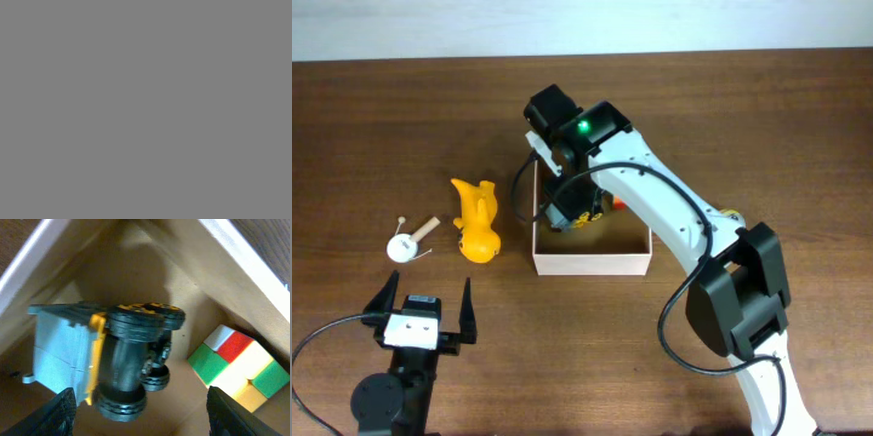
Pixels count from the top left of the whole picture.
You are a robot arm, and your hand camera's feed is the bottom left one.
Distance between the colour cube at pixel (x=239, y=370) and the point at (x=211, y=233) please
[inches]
4.2 inches
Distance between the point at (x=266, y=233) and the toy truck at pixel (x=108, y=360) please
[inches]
7.0 inches
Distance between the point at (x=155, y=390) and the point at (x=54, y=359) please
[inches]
3.1 inches
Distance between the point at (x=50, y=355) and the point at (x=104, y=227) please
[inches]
4.4 inches
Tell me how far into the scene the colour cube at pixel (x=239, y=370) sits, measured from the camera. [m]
0.149 metres
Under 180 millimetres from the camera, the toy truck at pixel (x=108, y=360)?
yes
